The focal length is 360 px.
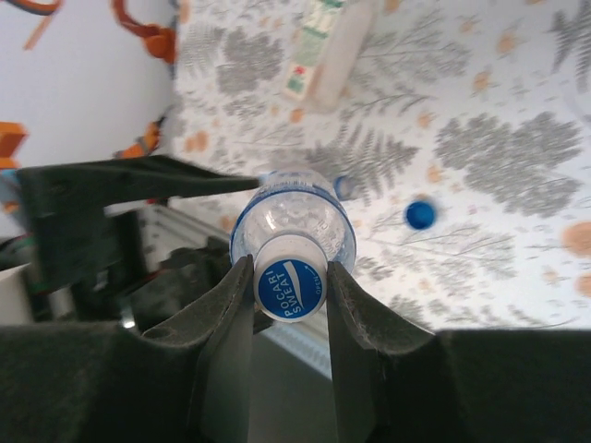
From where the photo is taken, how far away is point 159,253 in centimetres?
81.8

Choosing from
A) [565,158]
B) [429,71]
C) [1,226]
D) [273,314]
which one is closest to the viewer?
[273,314]

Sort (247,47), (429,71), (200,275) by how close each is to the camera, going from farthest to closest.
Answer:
1. (247,47)
2. (200,275)
3. (429,71)

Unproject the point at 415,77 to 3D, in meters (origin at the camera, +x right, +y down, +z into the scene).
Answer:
(0.125, -0.152, 0.383)

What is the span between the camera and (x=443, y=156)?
1.215 ft

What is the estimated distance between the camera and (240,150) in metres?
0.589

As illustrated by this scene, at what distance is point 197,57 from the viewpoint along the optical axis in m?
0.649

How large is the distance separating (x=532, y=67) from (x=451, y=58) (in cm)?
7.4

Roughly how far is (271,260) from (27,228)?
0.412ft

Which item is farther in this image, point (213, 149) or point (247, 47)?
point (213, 149)

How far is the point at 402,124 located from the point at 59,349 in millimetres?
406

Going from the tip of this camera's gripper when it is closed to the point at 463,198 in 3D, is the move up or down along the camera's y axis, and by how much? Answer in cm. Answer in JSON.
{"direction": "up", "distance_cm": 4.0}

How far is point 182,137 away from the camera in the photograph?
70.6 centimetres

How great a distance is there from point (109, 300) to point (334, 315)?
199 mm

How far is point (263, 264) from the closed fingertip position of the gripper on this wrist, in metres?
0.018

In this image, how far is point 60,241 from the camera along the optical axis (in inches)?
7.24

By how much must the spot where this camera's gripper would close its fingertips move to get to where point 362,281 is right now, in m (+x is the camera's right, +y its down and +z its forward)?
(0.083, 0.058, 0.304)

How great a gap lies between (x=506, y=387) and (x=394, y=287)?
1.341ft

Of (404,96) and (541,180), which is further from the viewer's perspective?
(404,96)

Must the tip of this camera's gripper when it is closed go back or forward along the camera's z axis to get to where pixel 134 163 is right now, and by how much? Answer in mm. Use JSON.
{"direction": "forward", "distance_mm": 78}

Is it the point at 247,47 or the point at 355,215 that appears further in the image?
the point at 247,47

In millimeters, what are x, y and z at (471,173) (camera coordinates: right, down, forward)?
(170, -45, 354)

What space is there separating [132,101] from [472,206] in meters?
0.658

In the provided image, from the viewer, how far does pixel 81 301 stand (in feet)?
0.722

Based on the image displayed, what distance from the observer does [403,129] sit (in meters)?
0.398

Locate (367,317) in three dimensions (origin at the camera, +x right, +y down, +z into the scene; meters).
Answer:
(0.017, 0.023, 0.087)

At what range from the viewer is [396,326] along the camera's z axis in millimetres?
79
